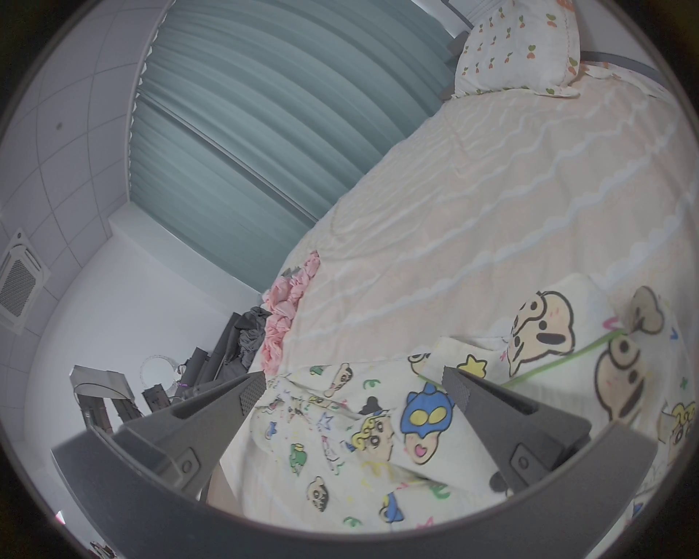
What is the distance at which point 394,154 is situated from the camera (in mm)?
783

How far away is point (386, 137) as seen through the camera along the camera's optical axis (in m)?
1.047

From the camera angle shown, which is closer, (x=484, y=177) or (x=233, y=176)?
(x=484, y=177)

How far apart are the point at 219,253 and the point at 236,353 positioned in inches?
76.21

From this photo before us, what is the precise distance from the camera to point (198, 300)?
2067mm

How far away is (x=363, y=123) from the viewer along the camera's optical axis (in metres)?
1.003

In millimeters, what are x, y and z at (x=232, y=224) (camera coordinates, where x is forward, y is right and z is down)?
(1739, -1218, -588)

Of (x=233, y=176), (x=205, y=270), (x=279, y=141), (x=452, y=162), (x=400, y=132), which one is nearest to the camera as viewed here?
(x=452, y=162)

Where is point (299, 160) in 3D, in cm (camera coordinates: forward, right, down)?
(124.3, -37.2, -89.4)

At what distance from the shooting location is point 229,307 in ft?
7.511

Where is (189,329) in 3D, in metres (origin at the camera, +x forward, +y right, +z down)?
(1.902, -2.016, 0.624)

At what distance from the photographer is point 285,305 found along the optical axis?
57.8 cm

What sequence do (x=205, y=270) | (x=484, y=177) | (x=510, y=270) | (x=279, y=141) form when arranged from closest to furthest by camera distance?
(x=510, y=270) < (x=484, y=177) < (x=279, y=141) < (x=205, y=270)

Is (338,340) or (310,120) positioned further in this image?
(310,120)

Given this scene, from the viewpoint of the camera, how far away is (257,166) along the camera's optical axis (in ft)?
4.255

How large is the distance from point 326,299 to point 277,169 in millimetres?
1366

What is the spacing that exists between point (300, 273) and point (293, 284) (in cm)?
4.8

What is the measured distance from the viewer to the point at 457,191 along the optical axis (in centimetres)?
26.2

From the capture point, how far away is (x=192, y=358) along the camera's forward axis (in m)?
1.773

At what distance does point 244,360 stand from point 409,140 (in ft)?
3.992

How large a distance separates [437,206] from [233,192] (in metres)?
1.833

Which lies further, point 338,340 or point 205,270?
point 205,270

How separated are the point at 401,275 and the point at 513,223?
15.8 centimetres
